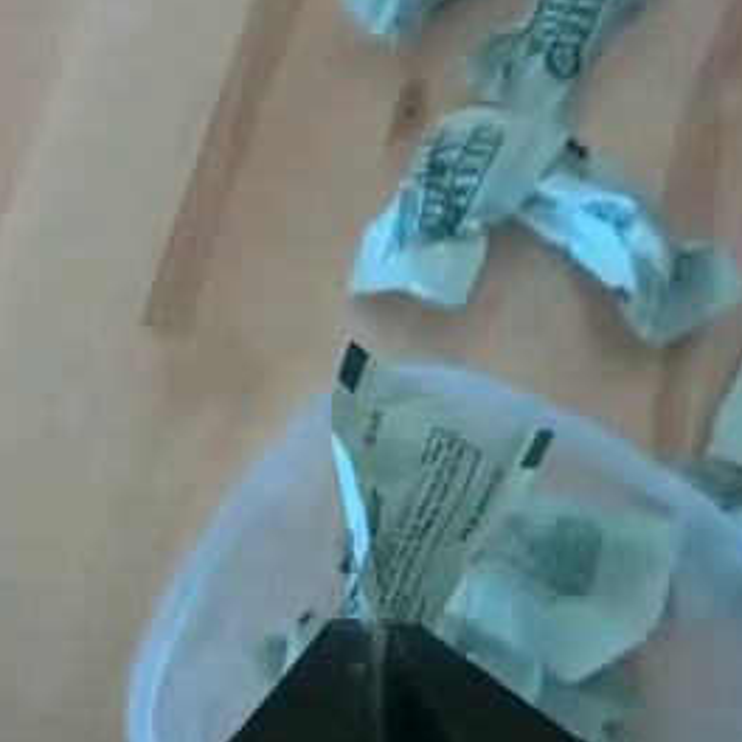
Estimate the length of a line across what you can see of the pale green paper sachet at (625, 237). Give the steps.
True size ≈ 4.5 cm
Edge pixels: (554, 166), (707, 319)
Size in the image = √((707 − 554)² + (319 − 166)²) = 216 px
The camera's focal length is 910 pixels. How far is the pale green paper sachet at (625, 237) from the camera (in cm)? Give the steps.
Distance from the camera = focal length × true size / size in the image = 910 × 4.5 / 216 = 19.0 cm
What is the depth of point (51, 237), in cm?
22.3
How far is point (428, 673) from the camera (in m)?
0.090
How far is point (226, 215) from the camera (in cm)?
21.7
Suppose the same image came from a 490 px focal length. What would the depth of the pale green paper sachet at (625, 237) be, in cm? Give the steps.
Distance from the camera = focal length × true size / size in the image = 490 × 4.5 / 216 = 10.2 cm
